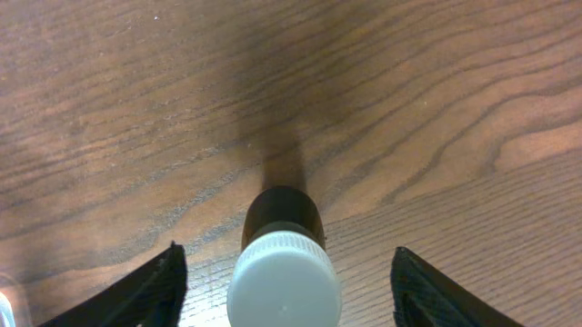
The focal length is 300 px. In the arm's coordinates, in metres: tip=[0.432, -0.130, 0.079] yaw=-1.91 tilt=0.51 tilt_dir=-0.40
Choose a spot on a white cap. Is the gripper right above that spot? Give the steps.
White cap: at (284, 290)
Where the gripper would land: (287, 270)
Gap right in the image ≈ -0.001 m
Gap up in the image ≈ 0.001 m
Image right, in the arm's axes = (cos(yaw), sin(yaw)) = (cos(-1.91), sin(-1.91)) = (-0.333, -0.943)
Image up, in the arm's axes = (-sin(yaw), cos(yaw)) = (0.943, -0.333)
Move = gap right · image right + gap up · image up = -0.001 · (-0.333, -0.943) + 0.001 · (0.943, -0.333) = (0.001, 0.001) m
Goal = tip + move = (0.432, -0.130) + (0.001, 0.001) = (0.433, -0.129) m
Distance to move = √(0.001² + 0.001²) = 0.001 m
Lined up (within 0.02 m)? 0.001 < 0.02, so yes
